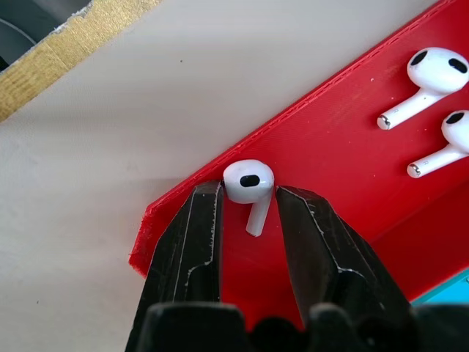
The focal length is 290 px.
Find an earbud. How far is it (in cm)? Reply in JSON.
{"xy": [437, 70], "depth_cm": 9.5}
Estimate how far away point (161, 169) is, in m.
0.108
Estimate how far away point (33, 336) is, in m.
0.126
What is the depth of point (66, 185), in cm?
10.6
